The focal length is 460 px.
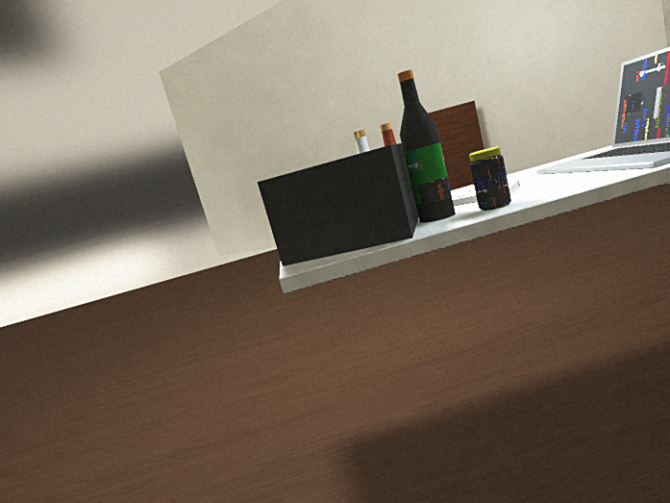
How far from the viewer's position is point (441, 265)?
113.54 inches

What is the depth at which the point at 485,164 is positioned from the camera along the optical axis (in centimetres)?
86.6

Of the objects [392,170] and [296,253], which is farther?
[296,253]

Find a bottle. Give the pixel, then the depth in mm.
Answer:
(424, 156), 909 mm

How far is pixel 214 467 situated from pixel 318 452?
333 millimetres

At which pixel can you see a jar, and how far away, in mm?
(489,179), 871 mm

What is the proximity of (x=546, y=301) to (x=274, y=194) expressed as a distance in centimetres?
149.3

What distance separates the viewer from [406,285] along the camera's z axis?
8.813ft

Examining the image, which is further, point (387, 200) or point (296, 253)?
point (296, 253)

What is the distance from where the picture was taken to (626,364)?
1.33m

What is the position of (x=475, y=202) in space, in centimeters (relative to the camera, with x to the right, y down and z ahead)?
(31.6, -11.1, 103.0)

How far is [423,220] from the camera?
952mm

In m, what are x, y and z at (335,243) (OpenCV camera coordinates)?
(0.001, -0.014, 0.863)

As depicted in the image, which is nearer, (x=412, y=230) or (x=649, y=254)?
(x=412, y=230)

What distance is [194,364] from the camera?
2.33 metres

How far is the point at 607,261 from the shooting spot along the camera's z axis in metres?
2.19

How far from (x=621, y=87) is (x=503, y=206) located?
0.65 metres

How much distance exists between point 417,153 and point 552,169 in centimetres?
44.1

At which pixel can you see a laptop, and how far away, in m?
[662,110], 1.091 m

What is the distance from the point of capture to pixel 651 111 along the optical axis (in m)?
1.12
